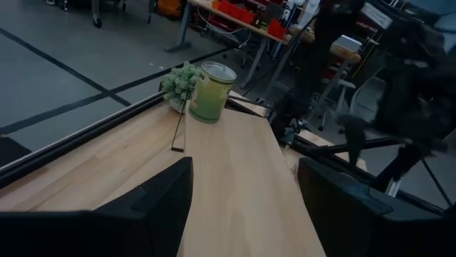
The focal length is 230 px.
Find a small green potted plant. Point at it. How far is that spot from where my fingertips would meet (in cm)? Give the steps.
Where the fingertips would meet: at (251, 171), depth ≈ 11.0 cm
Small green potted plant: at (179, 81), depth ≈ 63.5 cm
Forward = object depth - fingertip depth = 63.5 - 11.0 = 52.5 cm
Right of the fingertips ≈ -14.7 cm
Down from the fingertips ≈ -15.6 cm
Straight-line distance = √(forward² + right² + down²) = √(52.5² + (-14.7)² + (-15.6)²) = 56.7 cm
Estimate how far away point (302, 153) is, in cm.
77.8
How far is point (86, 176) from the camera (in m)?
0.441
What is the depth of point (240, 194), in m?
0.341
